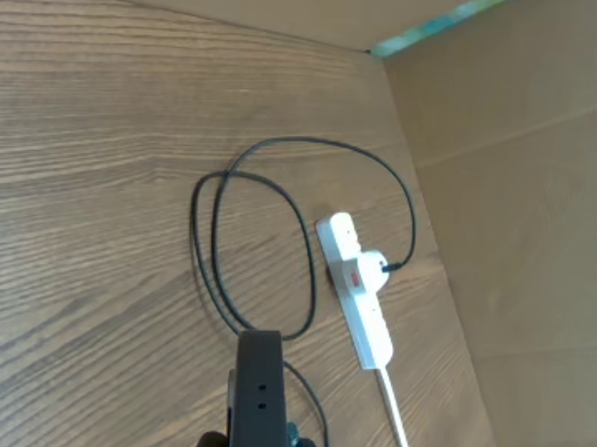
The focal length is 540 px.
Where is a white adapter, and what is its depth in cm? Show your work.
Location: (356, 268)
Opposite edges: (340, 213), (388, 360)
Apparent size = √((388 − 340)² + (360 − 213)²) = 155 px
Physical size ≈ 20.6 cm
Depth = focal length × physical size / apparent size = 540 × 20.6 / 155 = 71.8 cm
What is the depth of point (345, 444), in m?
0.644
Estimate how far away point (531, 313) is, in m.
0.949
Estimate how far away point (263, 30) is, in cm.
69.5
